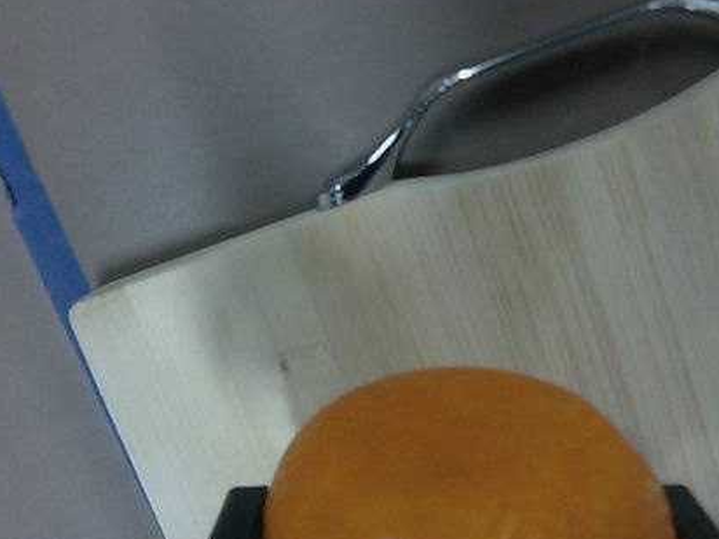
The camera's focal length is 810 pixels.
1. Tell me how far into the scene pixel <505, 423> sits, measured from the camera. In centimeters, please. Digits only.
13.1
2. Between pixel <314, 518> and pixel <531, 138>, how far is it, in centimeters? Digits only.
9.9
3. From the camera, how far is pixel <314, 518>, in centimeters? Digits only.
12.6
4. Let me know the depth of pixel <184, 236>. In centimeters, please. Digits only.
19.6
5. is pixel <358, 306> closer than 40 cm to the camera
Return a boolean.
true
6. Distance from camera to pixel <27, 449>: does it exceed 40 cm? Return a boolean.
false
